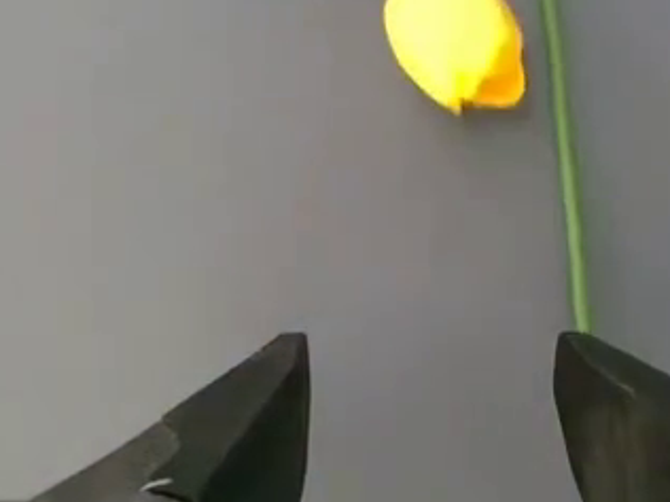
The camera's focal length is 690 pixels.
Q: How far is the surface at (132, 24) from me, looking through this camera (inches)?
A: 8.6 in
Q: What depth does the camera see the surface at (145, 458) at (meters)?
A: 0.067 m
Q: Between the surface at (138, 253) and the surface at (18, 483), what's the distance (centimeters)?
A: 7.3 cm
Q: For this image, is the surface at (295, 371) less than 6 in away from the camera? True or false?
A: true
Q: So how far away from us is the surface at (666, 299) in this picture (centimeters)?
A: 19.7 cm
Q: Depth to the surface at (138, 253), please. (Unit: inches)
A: 8.1 in
